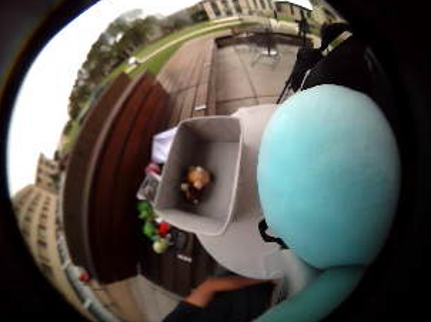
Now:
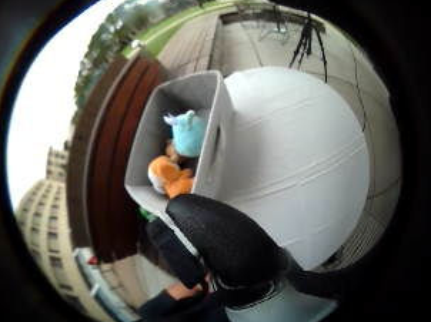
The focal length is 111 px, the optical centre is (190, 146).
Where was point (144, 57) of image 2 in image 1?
[148, 79]
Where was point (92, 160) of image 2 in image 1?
[95, 181]
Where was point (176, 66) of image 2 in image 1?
[176, 89]
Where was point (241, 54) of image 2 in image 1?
[235, 80]
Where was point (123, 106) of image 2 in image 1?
[127, 127]
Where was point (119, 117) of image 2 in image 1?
[123, 138]
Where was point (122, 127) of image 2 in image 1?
[125, 148]
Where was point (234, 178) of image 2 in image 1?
[249, 196]
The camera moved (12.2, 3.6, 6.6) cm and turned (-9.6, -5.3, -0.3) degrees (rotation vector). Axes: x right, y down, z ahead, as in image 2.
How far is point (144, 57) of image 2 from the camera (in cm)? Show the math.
In image 1: (148, 79)
Lens distortion: too large to triangulate
Estimated depth ~ 104.8 cm
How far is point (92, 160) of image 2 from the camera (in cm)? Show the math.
In image 1: (95, 181)
Lens distortion: too large to triangulate
Estimated depth ~ 71.8 cm
